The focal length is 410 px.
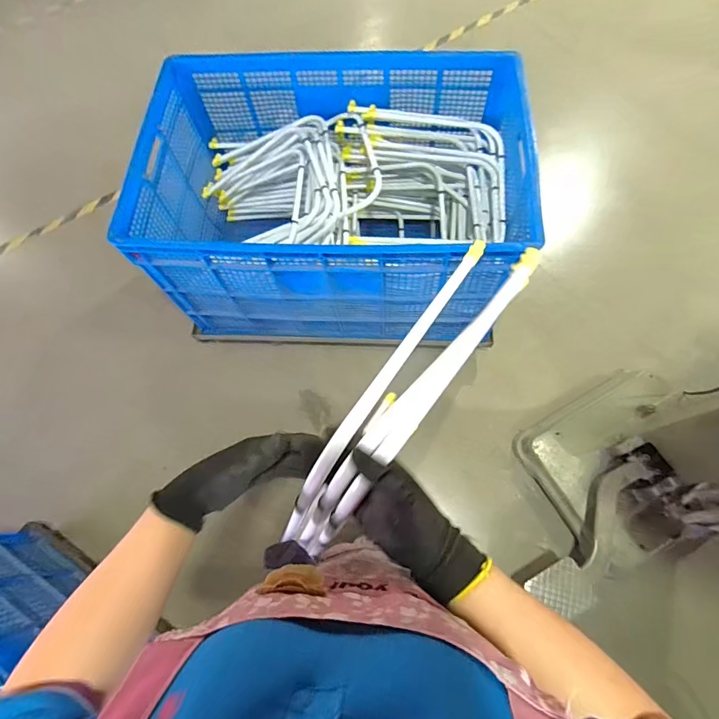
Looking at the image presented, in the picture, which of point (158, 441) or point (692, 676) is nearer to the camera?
point (692, 676)

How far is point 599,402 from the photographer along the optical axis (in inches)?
55.43

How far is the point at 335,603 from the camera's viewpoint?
10.73 inches

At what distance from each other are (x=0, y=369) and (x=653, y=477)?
282.8cm

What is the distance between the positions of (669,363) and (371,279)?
4.169 feet

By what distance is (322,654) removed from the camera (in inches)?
8.46

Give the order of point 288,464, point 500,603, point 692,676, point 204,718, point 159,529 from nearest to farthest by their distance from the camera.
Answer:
point 204,718
point 500,603
point 159,529
point 288,464
point 692,676

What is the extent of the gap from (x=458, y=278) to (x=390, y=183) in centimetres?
106.4

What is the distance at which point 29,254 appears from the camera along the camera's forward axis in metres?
1.985

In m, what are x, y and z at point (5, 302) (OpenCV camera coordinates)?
(-1.722, -0.277, 2.047)

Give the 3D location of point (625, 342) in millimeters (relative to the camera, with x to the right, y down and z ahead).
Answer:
(1158, -76, 1764)

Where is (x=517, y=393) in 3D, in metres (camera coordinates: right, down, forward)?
(0.595, 0.125, 1.531)

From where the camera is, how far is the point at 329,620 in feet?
0.762

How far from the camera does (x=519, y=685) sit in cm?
20.4

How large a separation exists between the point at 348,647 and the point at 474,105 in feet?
5.003

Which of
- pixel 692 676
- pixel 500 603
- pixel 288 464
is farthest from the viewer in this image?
pixel 692 676

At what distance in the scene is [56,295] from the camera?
80.83 inches

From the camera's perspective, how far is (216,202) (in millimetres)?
1609

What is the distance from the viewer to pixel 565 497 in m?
1.333

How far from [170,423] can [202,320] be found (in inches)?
39.90

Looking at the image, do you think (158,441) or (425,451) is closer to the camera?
(425,451)

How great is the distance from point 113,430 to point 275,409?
82.9 cm

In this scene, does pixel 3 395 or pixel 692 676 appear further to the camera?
pixel 3 395
